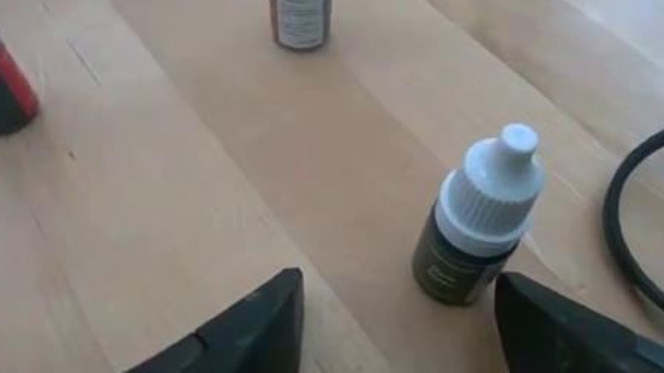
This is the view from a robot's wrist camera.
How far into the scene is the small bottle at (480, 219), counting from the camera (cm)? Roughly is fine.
8 cm
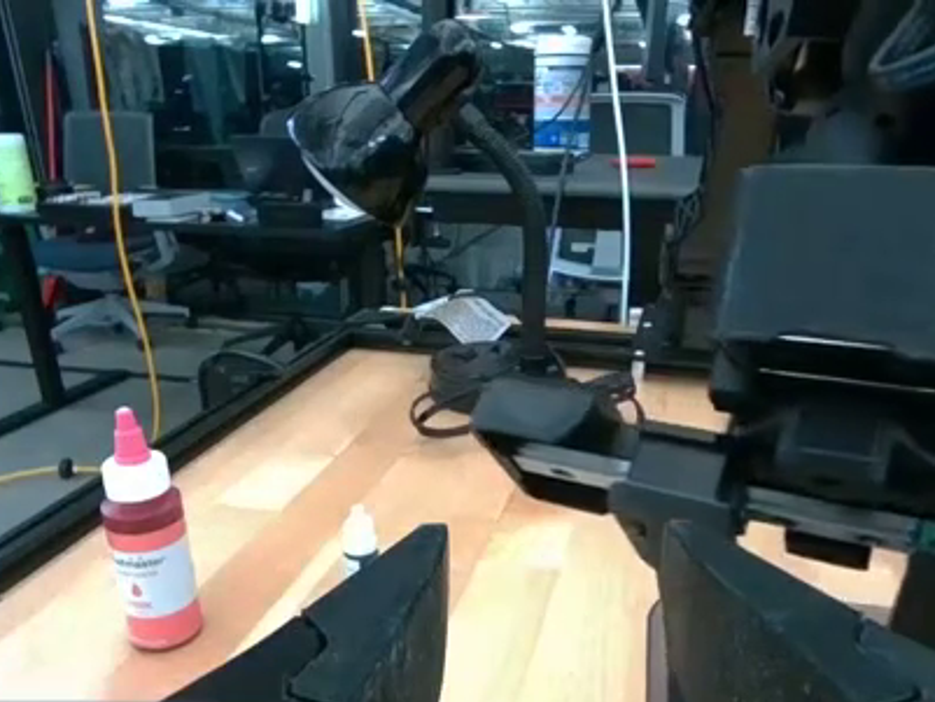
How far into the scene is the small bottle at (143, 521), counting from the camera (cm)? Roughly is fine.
34 cm
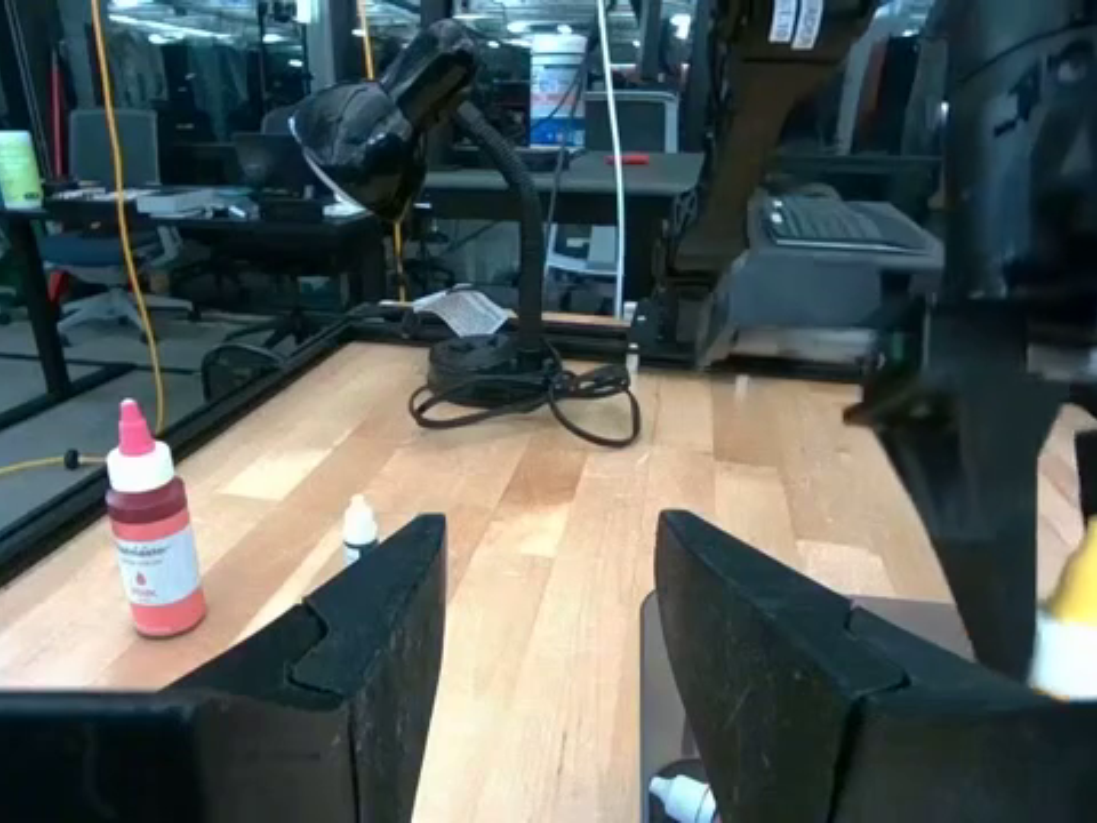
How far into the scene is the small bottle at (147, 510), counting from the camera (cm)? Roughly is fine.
34 cm
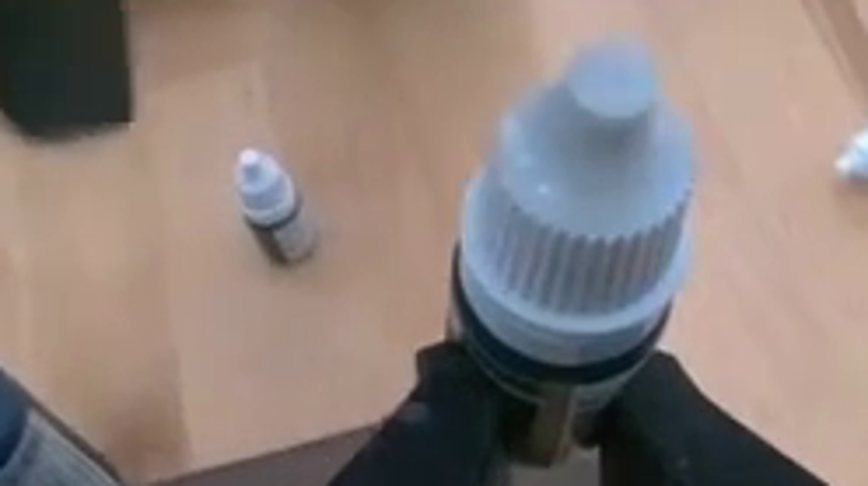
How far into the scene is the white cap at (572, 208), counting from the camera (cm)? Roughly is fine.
8 cm
